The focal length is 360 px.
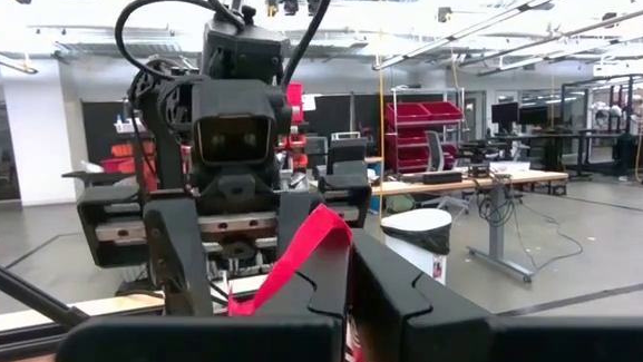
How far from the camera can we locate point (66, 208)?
16.604 feet

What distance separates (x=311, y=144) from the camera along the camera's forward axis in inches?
102.78

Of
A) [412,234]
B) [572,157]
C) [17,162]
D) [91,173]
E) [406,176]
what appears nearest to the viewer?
[412,234]

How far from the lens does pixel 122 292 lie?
2.447 meters

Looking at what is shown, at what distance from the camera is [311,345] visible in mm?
35

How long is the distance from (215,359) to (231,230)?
0.211 metres

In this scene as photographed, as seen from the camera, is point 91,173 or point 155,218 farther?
point 91,173

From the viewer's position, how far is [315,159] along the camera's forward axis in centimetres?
266.3

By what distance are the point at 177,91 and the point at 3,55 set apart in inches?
239.20

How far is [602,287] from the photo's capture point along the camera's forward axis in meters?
2.477

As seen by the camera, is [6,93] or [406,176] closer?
[406,176]

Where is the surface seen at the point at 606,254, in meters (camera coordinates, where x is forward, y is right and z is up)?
(3.017, 2.360, -0.610)

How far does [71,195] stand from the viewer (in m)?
5.052

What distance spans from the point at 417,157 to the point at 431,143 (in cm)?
39.9

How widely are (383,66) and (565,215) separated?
309.2 cm

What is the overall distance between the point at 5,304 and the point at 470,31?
234.78 inches

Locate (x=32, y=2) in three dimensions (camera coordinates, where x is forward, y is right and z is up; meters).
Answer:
(3.734, -3.117, 1.924)

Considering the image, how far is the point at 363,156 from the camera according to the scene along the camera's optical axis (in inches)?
93.71

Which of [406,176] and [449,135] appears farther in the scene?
[449,135]

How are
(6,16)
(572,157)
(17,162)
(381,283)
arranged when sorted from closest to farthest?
(381,283)
(6,16)
(17,162)
(572,157)

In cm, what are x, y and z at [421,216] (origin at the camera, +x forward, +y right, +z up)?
(232.4, 64.1, -22.9)

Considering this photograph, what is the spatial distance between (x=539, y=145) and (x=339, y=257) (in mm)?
6343

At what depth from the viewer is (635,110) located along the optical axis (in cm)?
540.5
